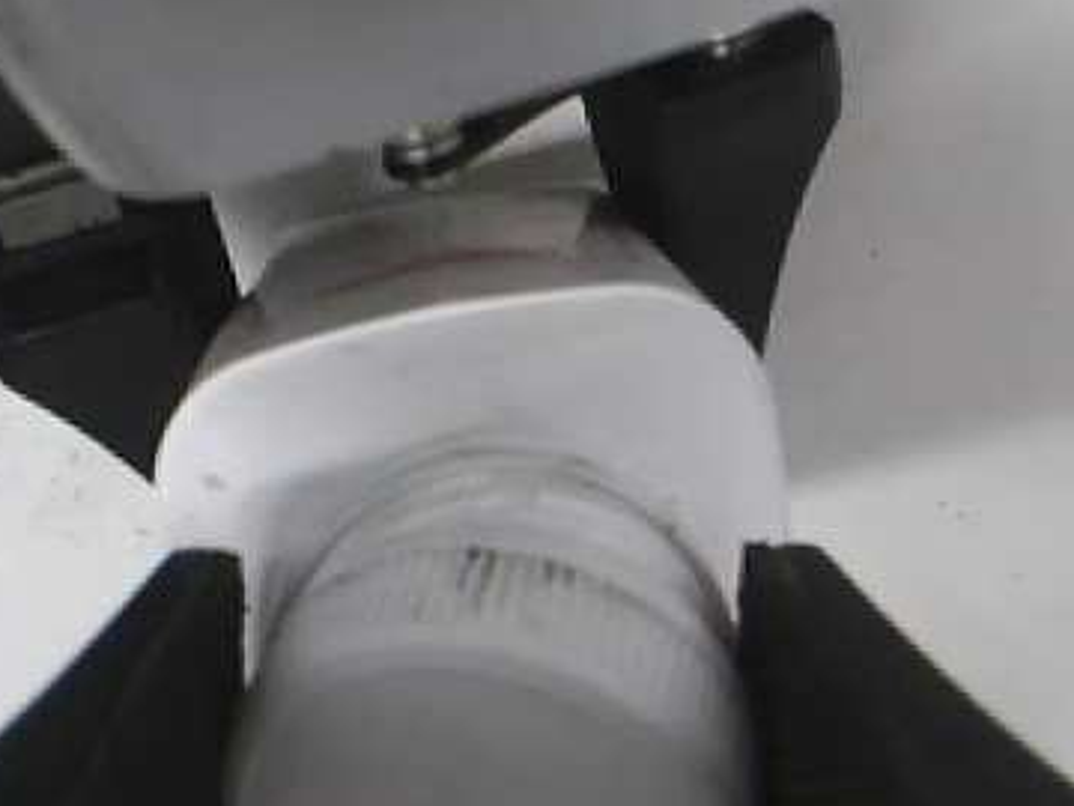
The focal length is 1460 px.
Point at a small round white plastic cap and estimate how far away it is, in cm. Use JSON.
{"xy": [493, 750], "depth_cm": 9.7}
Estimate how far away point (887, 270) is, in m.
0.218
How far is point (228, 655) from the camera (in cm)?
10.9
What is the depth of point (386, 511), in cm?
11.3
